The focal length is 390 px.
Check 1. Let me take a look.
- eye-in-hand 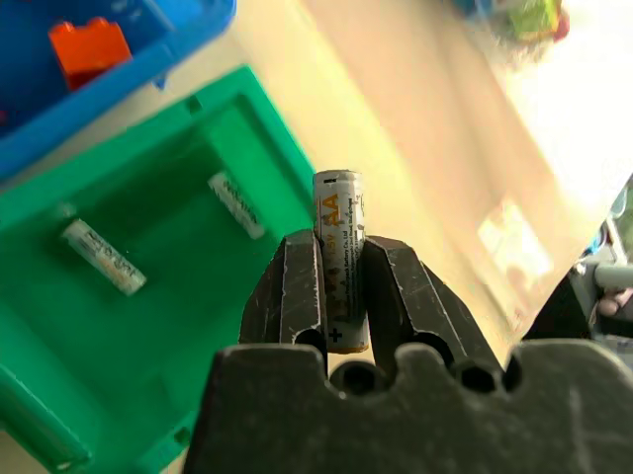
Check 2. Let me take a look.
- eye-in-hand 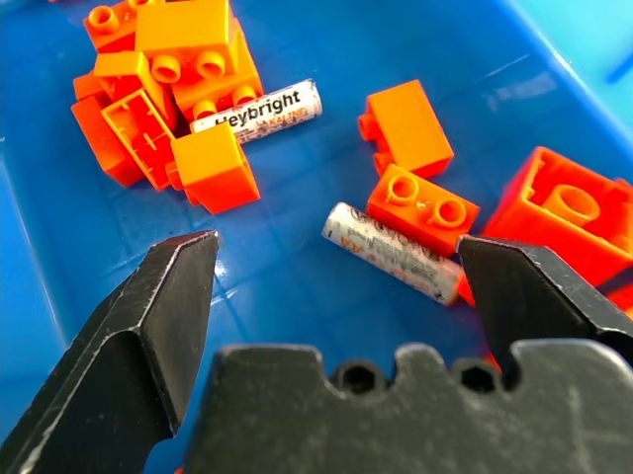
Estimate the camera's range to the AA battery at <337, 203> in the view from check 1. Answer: 10.3 cm
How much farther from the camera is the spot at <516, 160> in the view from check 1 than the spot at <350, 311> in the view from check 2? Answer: 24.6 cm
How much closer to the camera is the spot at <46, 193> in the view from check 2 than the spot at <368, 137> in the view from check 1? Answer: 14.4 cm
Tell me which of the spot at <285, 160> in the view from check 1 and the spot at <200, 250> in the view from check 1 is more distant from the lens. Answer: the spot at <200, 250> in the view from check 1
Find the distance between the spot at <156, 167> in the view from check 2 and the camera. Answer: 13.2 cm
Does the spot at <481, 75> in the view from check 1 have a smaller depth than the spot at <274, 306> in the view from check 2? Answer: no
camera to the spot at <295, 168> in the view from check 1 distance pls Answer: 19.6 cm
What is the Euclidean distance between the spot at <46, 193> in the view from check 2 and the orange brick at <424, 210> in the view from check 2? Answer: 13.5 cm
